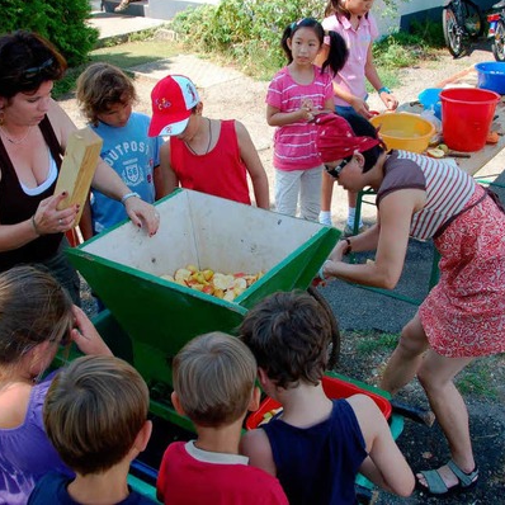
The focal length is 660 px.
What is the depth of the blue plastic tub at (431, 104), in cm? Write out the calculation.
Opposite edges: (439, 87), (439, 120)
Real size ≈ 24.0 cm
Apparent size = 120 - 87 = 33 px
Distance = focal length · real size / apparent size = 660 · 24.0 / 33 = 480.0 cm
